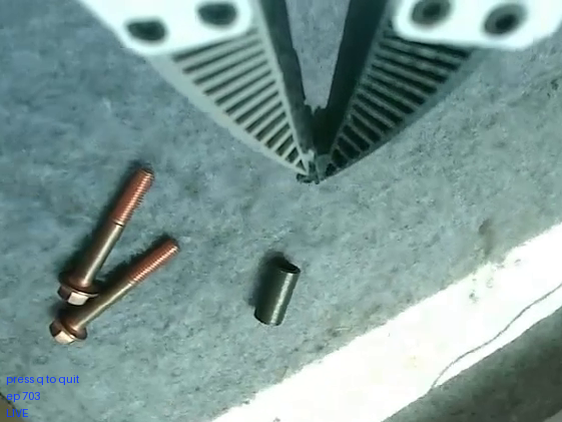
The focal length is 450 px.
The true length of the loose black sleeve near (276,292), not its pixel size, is 3.8 cm.
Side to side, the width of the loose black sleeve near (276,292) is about 1.8 cm.
